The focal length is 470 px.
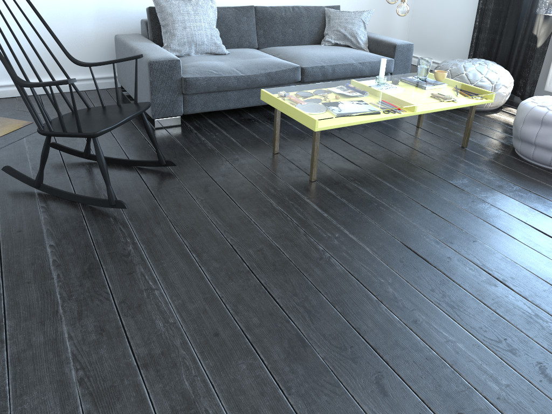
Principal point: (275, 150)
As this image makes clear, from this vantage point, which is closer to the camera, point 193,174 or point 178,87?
point 193,174

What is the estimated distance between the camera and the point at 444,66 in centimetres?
412

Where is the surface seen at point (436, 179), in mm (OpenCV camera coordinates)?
(937, 168, 2765)

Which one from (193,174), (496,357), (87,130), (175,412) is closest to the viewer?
(175,412)

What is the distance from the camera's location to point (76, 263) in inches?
74.4

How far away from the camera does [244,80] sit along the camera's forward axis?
3.45 metres

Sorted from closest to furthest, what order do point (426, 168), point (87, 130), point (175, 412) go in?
1. point (175, 412)
2. point (87, 130)
3. point (426, 168)

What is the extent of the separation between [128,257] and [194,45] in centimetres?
212

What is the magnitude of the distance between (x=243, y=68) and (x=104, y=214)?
5.49ft

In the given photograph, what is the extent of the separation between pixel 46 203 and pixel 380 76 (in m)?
2.11

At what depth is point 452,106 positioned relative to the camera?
9.52 ft

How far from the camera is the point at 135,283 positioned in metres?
1.79

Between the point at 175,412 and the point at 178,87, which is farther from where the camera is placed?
the point at 178,87

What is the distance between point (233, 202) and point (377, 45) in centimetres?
252

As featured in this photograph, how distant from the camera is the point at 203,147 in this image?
303cm

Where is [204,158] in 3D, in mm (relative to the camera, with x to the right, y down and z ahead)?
(-436, 47, 2879)

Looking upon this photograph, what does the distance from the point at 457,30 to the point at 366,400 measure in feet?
14.8

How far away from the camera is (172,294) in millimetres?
1750

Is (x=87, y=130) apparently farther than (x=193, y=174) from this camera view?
No

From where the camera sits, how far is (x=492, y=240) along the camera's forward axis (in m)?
2.19

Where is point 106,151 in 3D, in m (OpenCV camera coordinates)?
(-1.04, 0.01, 2.90)

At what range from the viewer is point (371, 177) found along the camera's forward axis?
108 inches

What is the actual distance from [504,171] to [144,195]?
2138 millimetres
